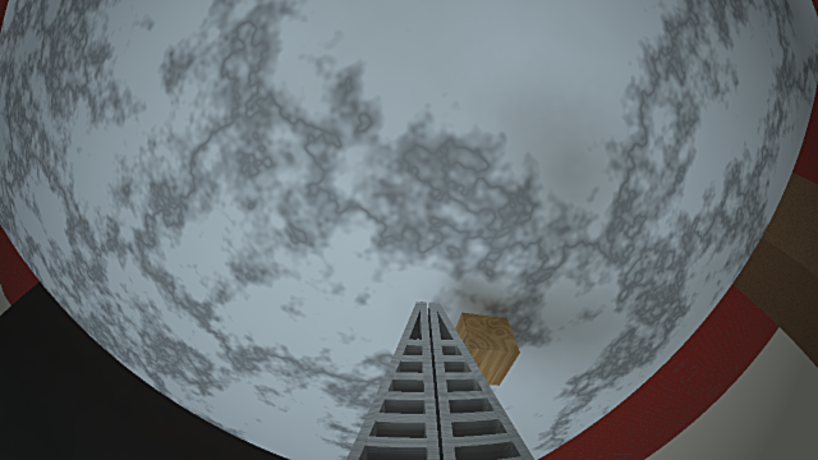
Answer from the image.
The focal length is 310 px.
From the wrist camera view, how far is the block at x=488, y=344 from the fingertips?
5.2 centimetres
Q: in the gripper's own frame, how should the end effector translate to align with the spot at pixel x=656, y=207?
right 14.7 centimetres, up 3.6 centimetres
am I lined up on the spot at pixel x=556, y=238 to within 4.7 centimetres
no
